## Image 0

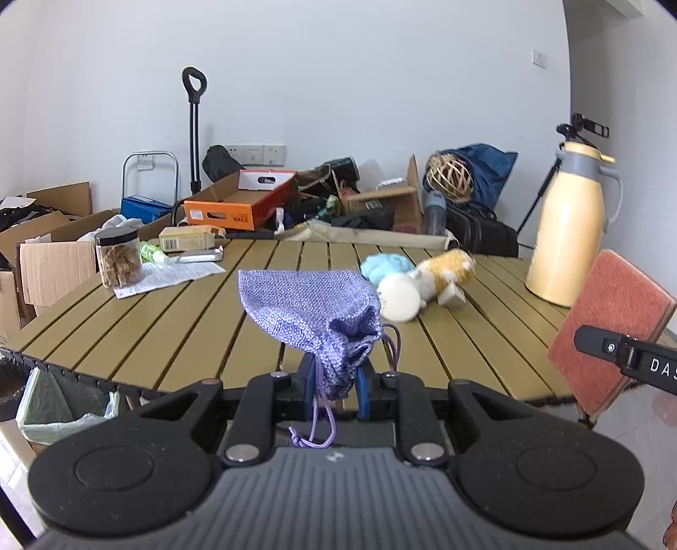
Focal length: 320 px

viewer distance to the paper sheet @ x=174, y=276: 514 mm.
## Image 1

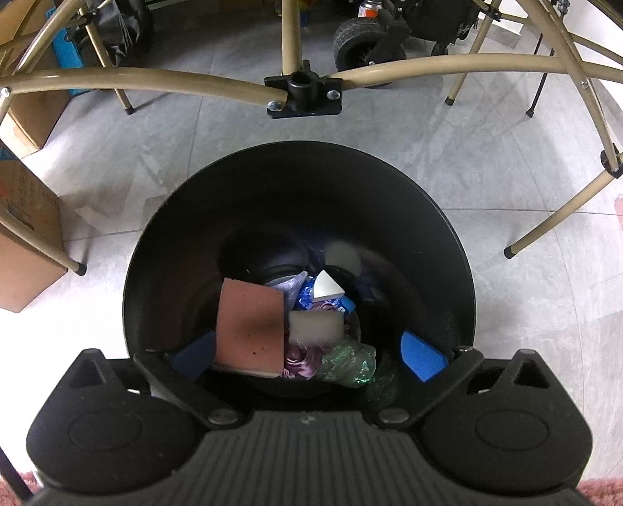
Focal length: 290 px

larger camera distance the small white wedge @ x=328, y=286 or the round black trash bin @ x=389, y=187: The small white wedge.
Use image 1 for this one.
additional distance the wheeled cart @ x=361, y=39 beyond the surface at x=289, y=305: 104 mm.
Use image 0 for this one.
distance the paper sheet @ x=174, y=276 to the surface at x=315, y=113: 950 mm.
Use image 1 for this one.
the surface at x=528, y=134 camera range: 623 mm.
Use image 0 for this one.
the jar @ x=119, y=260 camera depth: 447 mm.
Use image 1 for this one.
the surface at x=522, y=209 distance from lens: 525 mm.
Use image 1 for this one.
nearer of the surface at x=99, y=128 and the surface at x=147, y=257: The surface at x=147, y=257.
